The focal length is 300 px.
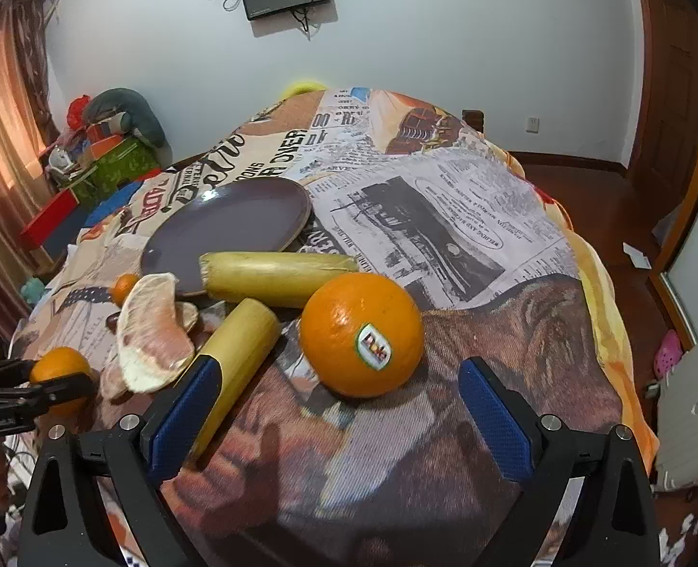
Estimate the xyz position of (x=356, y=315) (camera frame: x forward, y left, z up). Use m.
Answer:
(0.138, -0.004, -0.015)

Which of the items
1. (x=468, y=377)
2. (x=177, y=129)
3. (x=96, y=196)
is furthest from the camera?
(x=177, y=129)

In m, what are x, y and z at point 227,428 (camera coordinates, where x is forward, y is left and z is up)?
(0.143, 0.067, -0.082)

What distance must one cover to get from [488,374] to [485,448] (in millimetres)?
67

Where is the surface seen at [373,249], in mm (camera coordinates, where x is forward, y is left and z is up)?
(240, -20, 27)

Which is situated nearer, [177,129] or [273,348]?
[273,348]

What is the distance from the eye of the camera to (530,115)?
125.2cm

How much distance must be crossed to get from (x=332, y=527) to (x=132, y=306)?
0.651 ft

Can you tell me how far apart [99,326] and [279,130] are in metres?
0.485

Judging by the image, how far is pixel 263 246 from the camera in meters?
0.267

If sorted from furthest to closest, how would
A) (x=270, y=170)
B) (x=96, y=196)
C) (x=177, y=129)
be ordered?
1. (x=177, y=129)
2. (x=96, y=196)
3. (x=270, y=170)

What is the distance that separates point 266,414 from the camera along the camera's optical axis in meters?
0.149

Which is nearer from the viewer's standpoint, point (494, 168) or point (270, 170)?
point (494, 168)

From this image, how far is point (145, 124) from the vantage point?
1.198m

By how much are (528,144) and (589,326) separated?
171.2cm

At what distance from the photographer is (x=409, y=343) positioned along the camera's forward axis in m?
0.138

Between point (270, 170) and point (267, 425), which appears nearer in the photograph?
point (267, 425)

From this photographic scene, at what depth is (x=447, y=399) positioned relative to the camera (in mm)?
156

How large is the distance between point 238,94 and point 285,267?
1.539 metres

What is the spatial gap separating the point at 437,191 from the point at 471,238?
0.080 m

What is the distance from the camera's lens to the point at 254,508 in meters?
0.108

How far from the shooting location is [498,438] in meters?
0.075

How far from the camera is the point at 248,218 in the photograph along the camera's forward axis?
0.308m
